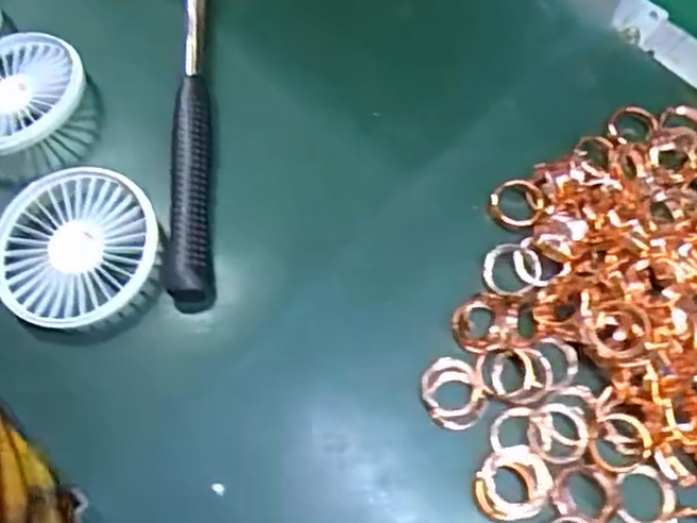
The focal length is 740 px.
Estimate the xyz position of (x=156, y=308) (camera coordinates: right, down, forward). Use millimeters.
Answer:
(-102, 25, 392)

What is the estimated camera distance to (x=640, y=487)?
359 mm

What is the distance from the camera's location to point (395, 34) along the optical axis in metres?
0.458

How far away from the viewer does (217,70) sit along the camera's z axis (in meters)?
0.471

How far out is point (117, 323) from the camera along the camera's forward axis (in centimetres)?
38.9

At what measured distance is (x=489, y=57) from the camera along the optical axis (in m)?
0.449

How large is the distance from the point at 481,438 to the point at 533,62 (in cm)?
22.9

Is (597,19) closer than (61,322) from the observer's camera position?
No

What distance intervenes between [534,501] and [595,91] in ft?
0.790

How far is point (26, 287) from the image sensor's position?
38.5 centimetres

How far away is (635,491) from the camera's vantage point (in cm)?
35.9

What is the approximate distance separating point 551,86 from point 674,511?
0.794 feet

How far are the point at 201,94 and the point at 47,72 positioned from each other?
9.4 centimetres

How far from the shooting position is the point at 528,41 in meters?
0.455

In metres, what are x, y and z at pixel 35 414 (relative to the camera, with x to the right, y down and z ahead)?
(-0.158, 0.077, 0.370)

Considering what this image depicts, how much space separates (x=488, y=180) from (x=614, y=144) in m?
0.072

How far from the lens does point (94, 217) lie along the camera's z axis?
1.286ft

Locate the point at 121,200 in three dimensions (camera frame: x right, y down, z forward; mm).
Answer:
(-121, -33, 391)

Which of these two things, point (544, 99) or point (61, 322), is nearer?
point (61, 322)

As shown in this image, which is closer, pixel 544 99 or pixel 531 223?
pixel 531 223

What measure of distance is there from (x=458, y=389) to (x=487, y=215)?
0.101m
